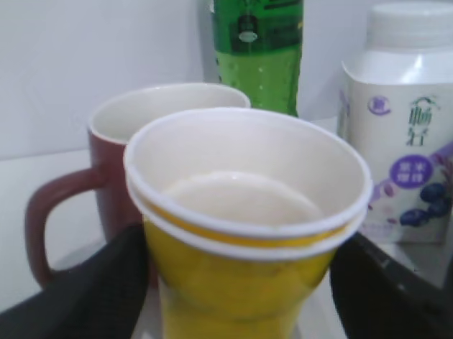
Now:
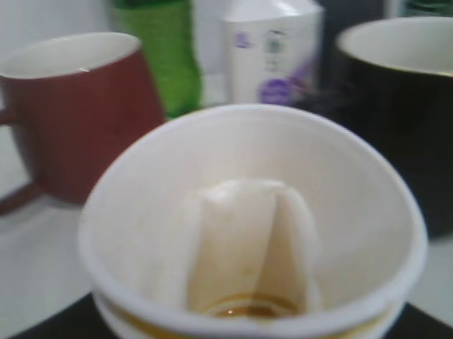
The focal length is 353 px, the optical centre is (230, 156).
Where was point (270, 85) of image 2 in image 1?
[408, 163]
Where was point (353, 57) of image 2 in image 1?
out of view
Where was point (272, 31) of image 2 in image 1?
[419, 98]
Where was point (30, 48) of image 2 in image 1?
[126, 97]
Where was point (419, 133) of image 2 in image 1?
out of view
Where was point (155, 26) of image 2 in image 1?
[259, 75]
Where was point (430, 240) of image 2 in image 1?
out of view
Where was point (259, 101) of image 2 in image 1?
[388, 181]
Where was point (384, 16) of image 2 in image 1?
out of view
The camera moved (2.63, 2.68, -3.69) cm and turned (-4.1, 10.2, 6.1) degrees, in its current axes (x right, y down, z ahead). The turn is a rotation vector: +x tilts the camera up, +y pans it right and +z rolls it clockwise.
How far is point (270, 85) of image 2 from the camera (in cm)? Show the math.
Same point in image 1: (408, 163)
Lens distortion: small
Without the rotation = (408, 163) rotated by (4.1, -10.2, -6.1) degrees = (334, 124)
Shift in x = 334 - 270 = 64 px
Pixels from centre = 334 - 230 = 104 px
Depth = (focal length * move right - pixels from centre * move ahead) / shift = (353 * 2.63 - 104 * (-3.69)) / 64 = (928.39 - (-383.76)) / 64 = 1312.15 / 64 = 20.5 cm
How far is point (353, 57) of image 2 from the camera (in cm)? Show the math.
Same point in image 1: out of view, so can't triangulate
Depth by eye ~ 15.2 cm
